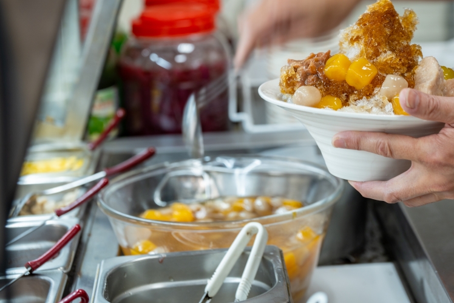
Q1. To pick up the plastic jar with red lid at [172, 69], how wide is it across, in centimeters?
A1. 15.4 centimeters.

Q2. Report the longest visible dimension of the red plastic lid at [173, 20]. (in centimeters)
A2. 11.8 centimeters.

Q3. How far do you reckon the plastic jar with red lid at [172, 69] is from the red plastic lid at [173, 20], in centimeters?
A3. 7.0 centimeters.

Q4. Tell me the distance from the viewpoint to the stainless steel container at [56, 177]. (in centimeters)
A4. 105.5 centimeters.

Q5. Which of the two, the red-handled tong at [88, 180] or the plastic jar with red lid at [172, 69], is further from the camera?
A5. The plastic jar with red lid.

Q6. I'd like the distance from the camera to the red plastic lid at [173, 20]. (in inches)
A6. 52.2 inches.

